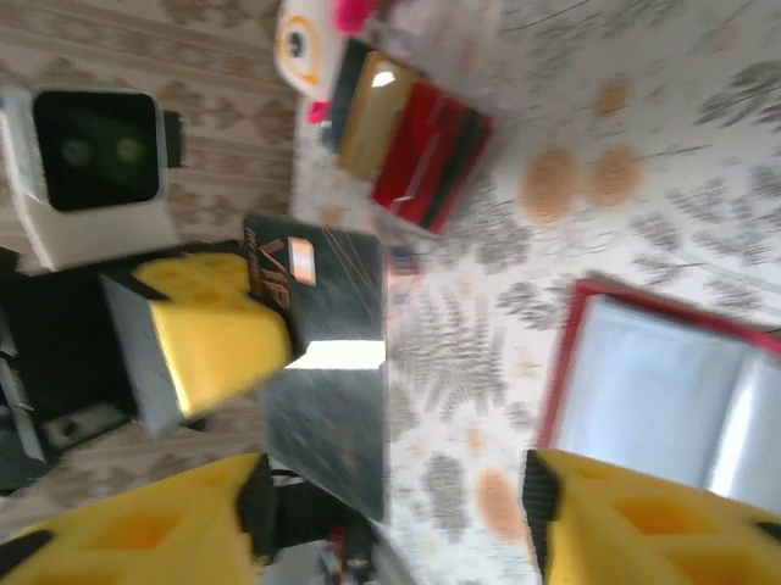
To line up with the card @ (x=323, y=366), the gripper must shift left.
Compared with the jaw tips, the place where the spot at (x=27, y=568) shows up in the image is lower.
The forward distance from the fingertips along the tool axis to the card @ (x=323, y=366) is 1.6 inches.
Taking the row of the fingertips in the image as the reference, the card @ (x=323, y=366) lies above it.
